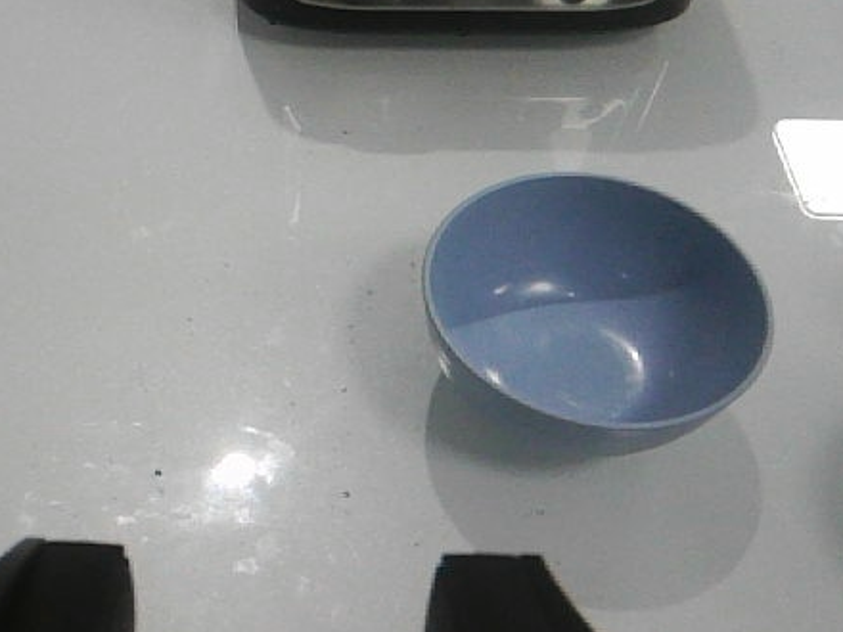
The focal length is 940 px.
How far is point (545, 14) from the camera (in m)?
0.53
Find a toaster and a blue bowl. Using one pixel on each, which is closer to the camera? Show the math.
Toaster: pixel (573, 8), depth: about 53.0 cm
Blue bowl: pixel (602, 318), depth: about 43.2 cm
Comparison: 43.2 < 53.0
Answer: blue bowl
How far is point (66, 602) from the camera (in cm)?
10.3
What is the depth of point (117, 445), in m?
0.40
